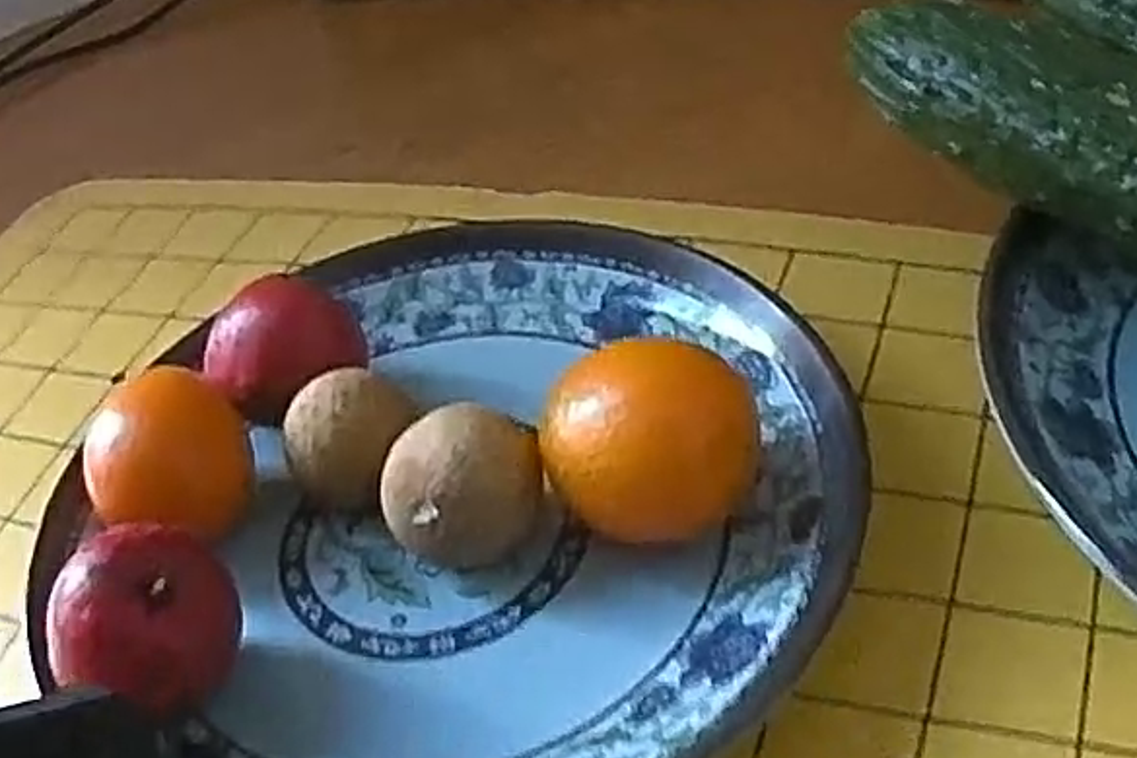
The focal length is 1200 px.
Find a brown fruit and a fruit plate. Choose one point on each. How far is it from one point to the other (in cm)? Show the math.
Brown fruit: pixel (463, 482), depth ≈ 18.5 cm
Fruit plate: pixel (551, 685), depth ≈ 18.2 cm
Offset across the image ≈ 3.4 cm
Depth offset = 18.5 − 18.2 = 0.3 cm
Total distance = √(offset across the image² + depth offset²) = √(3.4² + 0.3²) = 3.4 cm
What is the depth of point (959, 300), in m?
0.242
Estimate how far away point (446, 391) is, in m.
0.232
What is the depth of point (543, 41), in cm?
36.0
